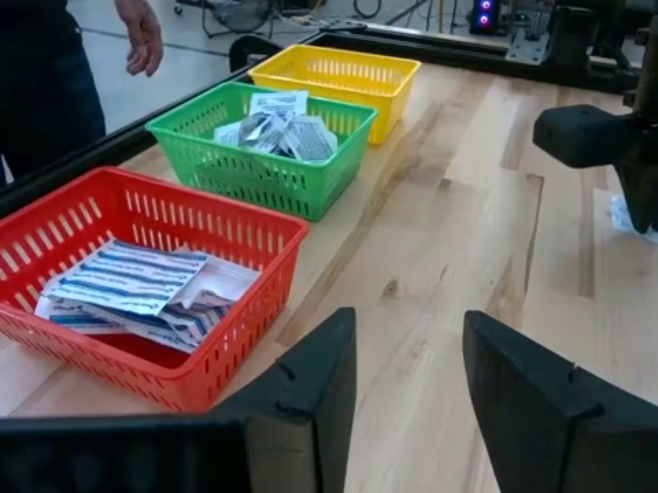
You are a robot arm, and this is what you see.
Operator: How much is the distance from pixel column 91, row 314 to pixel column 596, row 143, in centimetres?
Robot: 30.6 centimetres
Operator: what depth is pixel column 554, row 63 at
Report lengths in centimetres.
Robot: 58.8 centimetres
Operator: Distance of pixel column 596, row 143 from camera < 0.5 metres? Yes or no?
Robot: Yes
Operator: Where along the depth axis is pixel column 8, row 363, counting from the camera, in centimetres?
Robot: 25.3 centimetres
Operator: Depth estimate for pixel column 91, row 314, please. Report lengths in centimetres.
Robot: 23.4 centimetres
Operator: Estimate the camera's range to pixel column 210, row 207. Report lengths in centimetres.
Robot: 27.5 centimetres
